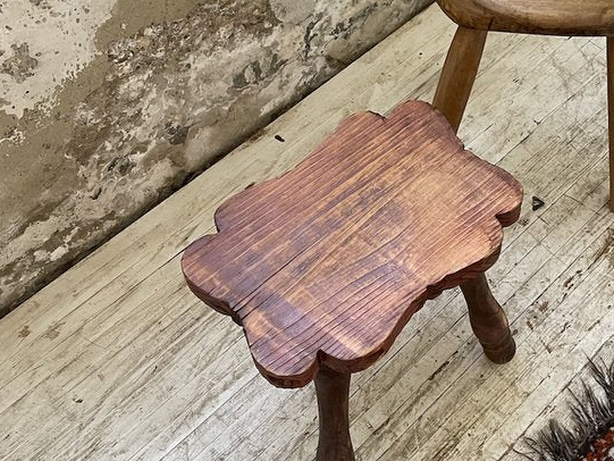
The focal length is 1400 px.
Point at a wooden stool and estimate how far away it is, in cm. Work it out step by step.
Pixel: (356, 261)
Opposite edges: (268, 377), (452, 132)
Span in the image = √((452 - 268)² + (377 - 132)²) = 306 px
Actual span ≈ 33.9 cm
Depth = focal length · actual span / span in the image = 1400 · 33.9 / 306 = 155.1 cm
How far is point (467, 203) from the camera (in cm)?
157.6
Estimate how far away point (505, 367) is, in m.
1.843
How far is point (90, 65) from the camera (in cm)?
174.8
